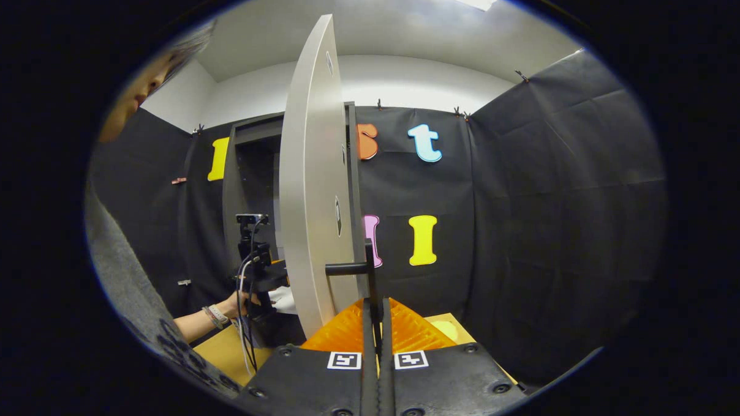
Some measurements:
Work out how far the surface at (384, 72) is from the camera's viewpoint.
About 45.0 inches.
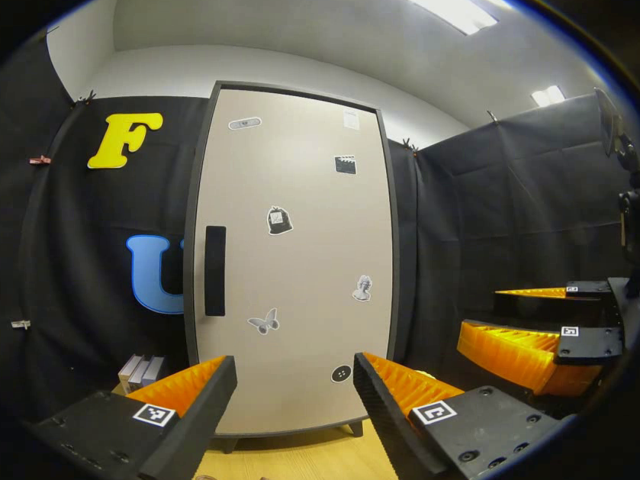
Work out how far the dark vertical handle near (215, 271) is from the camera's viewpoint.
About 13.1 inches.
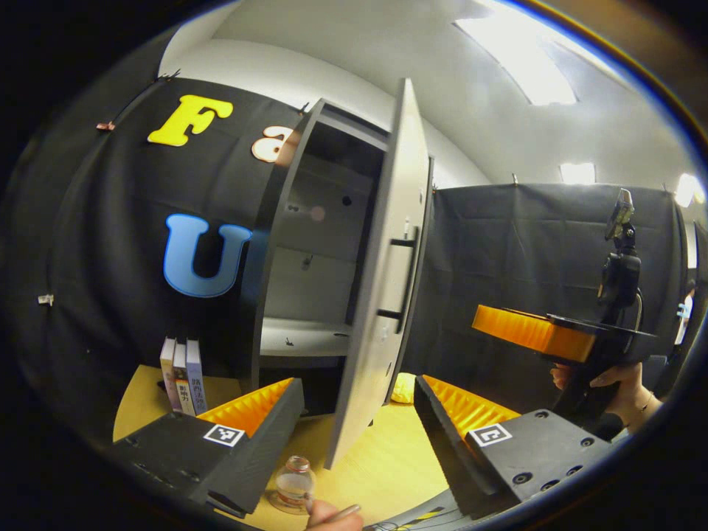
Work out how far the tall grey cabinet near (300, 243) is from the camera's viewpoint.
About 28.0 inches.
